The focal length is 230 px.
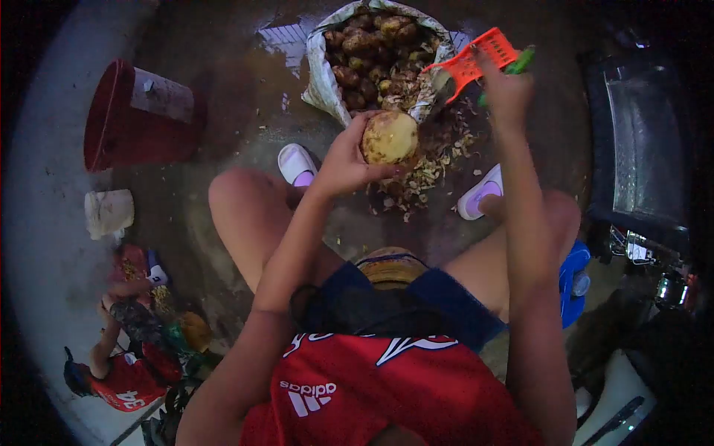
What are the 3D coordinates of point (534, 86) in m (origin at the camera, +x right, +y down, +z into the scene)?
(0.229, -0.173, 0.186)

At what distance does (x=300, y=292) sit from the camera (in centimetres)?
32.8

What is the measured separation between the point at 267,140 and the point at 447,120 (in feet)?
2.13

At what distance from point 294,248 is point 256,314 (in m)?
0.11

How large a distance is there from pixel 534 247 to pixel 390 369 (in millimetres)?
219

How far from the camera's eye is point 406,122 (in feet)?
0.87

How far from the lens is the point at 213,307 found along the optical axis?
102.3 cm

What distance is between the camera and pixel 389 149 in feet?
0.91

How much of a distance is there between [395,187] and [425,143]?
181 millimetres

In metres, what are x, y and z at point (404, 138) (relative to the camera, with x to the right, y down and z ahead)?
(0.061, -0.104, 0.273)

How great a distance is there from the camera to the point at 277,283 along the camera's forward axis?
0.959ft

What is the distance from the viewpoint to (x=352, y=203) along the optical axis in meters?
0.78

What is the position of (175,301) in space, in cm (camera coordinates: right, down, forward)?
(-109.7, 48.7, 101.9)

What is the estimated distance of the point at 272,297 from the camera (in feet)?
0.94

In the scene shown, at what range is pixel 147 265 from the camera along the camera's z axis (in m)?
0.93

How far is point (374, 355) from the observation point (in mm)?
213
